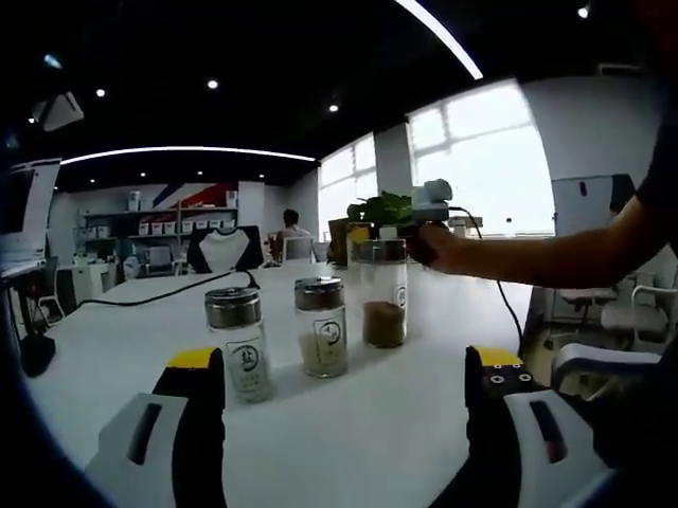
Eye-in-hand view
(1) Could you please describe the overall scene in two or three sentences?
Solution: The view shows an office-like room with a dark ceiling, bright windows and a large white table. Three clear containers with metallic lids stand on the table between two black and grey gripper fingers with yellow tips. A person's arm reaches in from the right holding a device, and another person sits in the background.
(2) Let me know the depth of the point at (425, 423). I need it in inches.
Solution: 4.3
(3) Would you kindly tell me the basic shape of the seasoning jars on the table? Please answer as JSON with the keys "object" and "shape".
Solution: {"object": "seasoning jars", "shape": "cylindrical"}
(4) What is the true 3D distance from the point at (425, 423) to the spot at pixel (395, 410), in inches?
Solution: 1.0
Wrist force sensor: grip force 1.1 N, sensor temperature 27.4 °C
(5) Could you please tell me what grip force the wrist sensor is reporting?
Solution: The wrist sensor is reporting a grip force of 1.1 N.
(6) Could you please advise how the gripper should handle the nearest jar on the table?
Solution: Grip it gently around its clear body and keep it upright, as it may be breakable.
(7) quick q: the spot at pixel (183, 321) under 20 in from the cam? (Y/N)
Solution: Y
